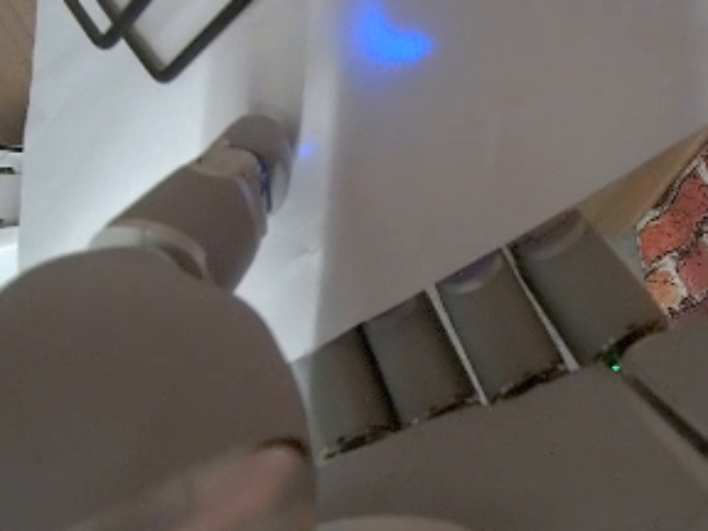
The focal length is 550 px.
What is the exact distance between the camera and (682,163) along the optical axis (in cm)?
70.9

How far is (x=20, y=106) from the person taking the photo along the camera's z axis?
0.45 m

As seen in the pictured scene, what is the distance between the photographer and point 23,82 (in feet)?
1.41

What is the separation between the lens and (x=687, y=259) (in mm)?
775
